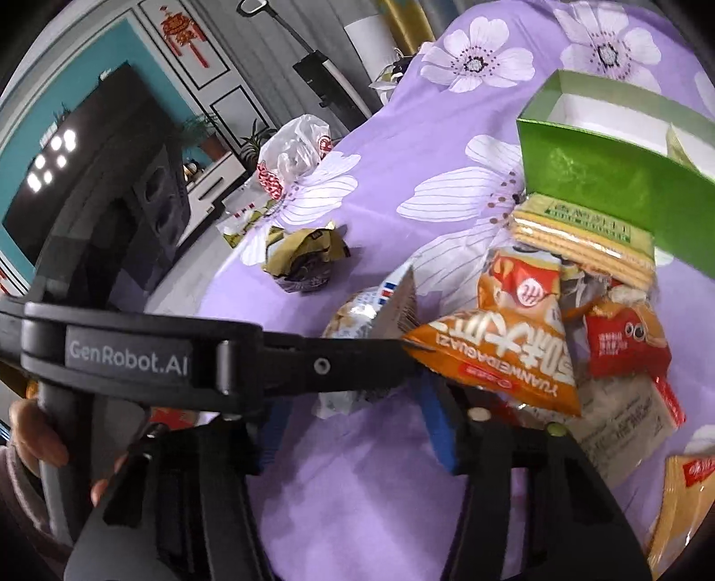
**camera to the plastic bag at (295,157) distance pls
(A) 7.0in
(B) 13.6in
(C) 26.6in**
C

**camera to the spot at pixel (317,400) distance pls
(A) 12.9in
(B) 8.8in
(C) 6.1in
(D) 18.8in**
C

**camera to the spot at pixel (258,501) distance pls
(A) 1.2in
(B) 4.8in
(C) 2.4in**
B

